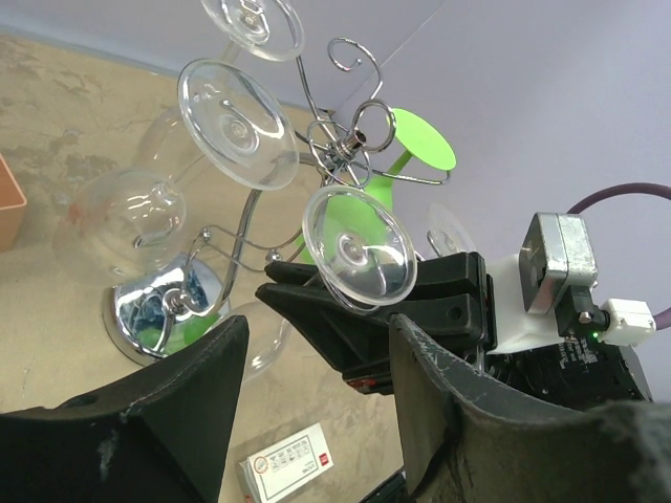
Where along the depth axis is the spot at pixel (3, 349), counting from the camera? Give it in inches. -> Its depth is about 14.5 inches.
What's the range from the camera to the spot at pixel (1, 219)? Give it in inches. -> 13.8 inches or so.
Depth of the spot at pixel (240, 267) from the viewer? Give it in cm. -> Roughly 58.4 centimetres from the viewpoint.
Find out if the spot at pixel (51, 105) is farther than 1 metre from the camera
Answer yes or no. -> No
